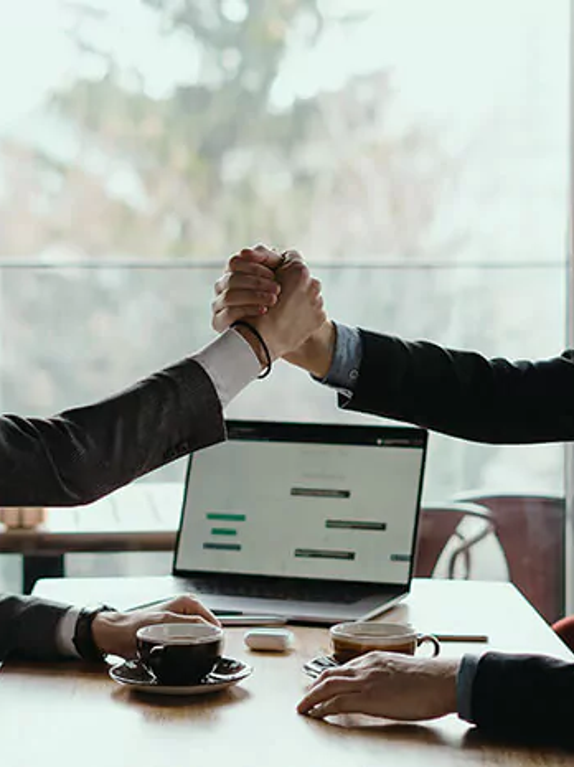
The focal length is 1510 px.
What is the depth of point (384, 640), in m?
1.79
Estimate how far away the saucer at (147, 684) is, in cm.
174.7
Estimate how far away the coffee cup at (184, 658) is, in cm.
171.8
